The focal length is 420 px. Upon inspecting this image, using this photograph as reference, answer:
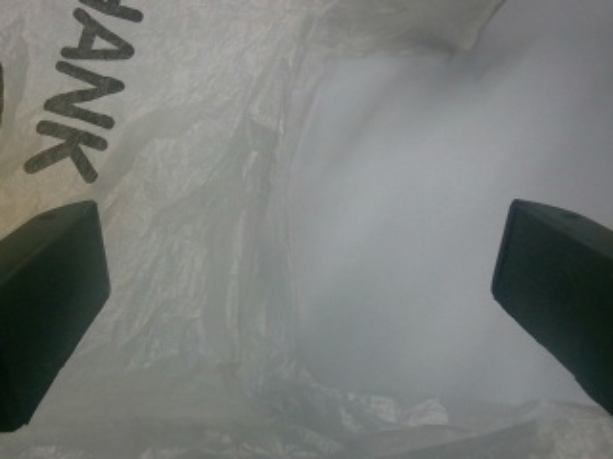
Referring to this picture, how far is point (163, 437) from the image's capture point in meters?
0.169

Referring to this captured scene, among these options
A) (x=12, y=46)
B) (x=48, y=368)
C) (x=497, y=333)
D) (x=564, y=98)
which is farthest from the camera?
(x=564, y=98)

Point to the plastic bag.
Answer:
(182, 209)

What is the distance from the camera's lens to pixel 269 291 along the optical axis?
0.203 meters

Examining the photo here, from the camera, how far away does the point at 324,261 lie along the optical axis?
213mm

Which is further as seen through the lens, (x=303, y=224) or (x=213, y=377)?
(x=303, y=224)

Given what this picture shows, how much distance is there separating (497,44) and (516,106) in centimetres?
5.8

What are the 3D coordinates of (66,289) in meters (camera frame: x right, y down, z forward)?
(-0.046, 0.012, 0.076)

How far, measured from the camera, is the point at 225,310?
0.641ft

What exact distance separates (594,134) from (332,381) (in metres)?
0.216

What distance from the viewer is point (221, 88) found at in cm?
19.5

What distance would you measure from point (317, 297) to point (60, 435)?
4.97 inches

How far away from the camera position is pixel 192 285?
195 millimetres

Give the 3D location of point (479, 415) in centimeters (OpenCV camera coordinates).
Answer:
(7.3, 7.9, 18.2)

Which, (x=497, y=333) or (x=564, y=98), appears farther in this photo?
(x=564, y=98)

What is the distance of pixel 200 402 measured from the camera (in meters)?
0.176

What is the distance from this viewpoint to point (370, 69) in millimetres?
278

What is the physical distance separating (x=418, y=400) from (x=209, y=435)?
90 millimetres
